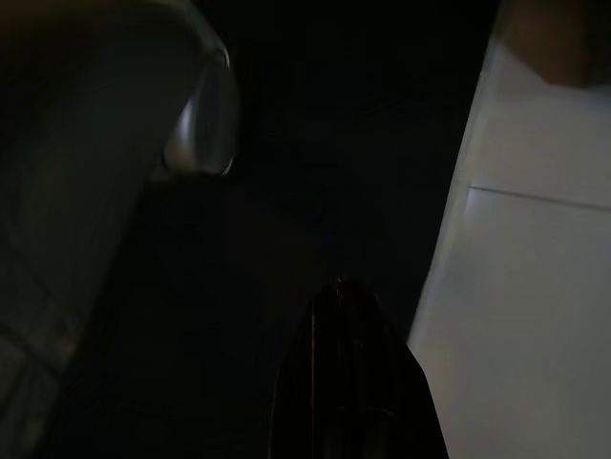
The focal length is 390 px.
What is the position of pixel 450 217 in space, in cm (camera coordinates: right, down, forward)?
(23.5, -1.1, 62.9)

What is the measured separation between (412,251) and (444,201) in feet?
0.310

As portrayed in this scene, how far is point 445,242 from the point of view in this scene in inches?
25.01

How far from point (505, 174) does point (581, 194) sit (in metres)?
0.139

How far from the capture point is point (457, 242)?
640 mm

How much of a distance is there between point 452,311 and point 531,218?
0.202 metres

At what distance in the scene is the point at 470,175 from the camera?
616mm

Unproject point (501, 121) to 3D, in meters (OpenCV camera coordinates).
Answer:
(0.304, -0.158, 0.597)

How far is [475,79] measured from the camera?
0.580m

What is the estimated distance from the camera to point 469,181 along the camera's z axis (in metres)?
0.619

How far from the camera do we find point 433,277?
2.117 feet

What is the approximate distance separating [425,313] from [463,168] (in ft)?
0.811

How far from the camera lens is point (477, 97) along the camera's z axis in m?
0.587

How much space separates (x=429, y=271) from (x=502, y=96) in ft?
0.961

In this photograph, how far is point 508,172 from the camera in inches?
24.20

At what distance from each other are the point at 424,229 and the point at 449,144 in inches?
5.32

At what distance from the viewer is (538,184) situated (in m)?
0.623

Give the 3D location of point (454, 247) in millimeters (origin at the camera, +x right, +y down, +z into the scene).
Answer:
(248, 38, 641)
